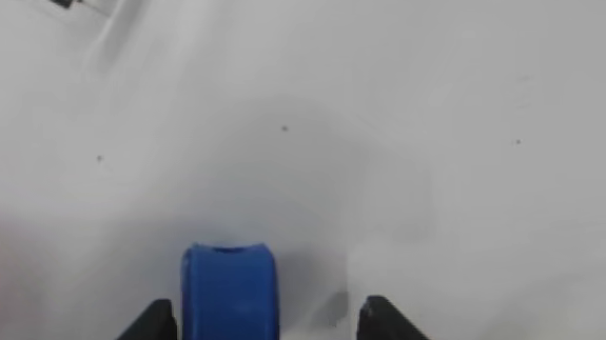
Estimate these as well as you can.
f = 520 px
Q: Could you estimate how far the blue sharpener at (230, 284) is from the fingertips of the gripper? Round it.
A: 0.02m
